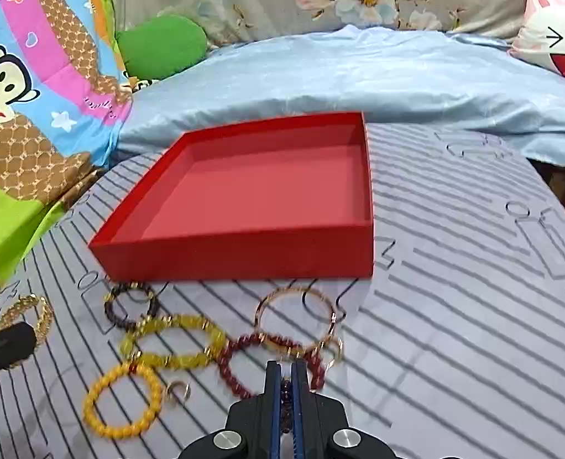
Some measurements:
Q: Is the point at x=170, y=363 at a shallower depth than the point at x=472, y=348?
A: nope
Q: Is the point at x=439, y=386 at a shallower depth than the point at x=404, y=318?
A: yep
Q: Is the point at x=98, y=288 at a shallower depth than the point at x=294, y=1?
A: yep
